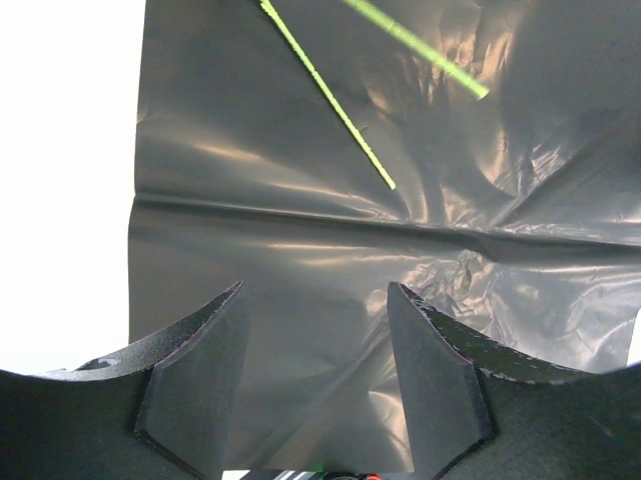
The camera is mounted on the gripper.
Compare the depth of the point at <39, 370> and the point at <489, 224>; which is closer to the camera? the point at <39, 370>
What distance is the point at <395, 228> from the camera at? 14.3 inches
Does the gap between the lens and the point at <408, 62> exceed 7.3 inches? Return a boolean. true
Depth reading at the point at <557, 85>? 15.0 inches
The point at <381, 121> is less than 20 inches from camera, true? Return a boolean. true
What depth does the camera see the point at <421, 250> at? 14.7 inches
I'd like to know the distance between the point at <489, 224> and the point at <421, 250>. 3.0 inches
